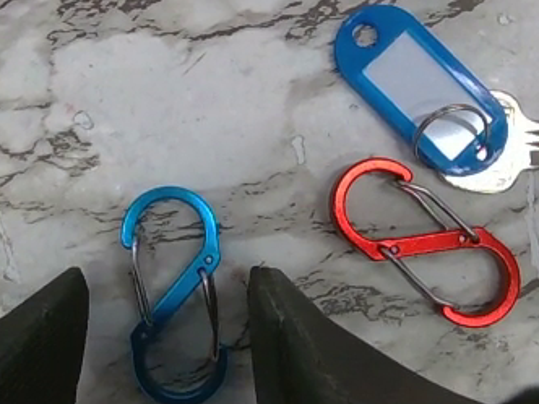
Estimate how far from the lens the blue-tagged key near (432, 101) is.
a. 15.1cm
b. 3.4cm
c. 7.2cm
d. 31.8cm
a. 15.1cm

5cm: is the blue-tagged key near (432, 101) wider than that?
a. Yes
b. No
b. No

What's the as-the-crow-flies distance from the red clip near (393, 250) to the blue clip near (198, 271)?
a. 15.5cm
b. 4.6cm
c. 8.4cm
b. 4.6cm

